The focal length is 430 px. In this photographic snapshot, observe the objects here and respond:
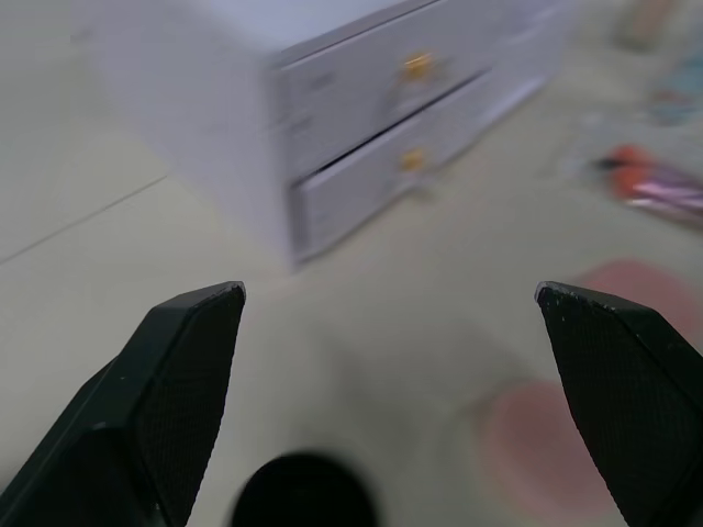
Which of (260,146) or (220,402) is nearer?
(220,402)

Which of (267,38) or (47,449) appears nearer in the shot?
(47,449)

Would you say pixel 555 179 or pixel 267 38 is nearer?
pixel 267 38

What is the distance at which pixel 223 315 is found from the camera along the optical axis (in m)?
0.09

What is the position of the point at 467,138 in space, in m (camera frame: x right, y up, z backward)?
(0.085, 0.088, -0.318)

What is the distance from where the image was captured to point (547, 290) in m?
0.10

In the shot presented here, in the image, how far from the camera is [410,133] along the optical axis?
0.24 metres

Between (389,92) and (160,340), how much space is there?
17.2 centimetres

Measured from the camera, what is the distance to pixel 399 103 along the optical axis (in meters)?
0.21

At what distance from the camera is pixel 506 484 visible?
0.17 meters

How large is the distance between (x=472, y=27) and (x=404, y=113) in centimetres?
5.9

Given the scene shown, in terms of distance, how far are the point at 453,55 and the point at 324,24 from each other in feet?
0.27

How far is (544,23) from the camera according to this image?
31.1cm

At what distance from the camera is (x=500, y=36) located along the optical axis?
9.89 inches

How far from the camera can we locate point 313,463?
0.16 m

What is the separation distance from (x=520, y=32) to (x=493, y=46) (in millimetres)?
60

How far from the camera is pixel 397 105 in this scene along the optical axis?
0.21 m

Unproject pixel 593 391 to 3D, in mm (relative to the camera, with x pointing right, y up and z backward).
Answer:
(45, -25, -79)

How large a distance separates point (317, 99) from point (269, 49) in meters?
0.03

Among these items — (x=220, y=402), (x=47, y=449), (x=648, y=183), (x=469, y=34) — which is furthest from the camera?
(x=648, y=183)

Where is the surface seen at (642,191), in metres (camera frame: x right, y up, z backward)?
(0.195, 0.045, -0.288)

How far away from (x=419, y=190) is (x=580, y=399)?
0.709 ft

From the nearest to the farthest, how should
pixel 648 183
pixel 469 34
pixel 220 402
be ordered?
pixel 220 402, pixel 469 34, pixel 648 183
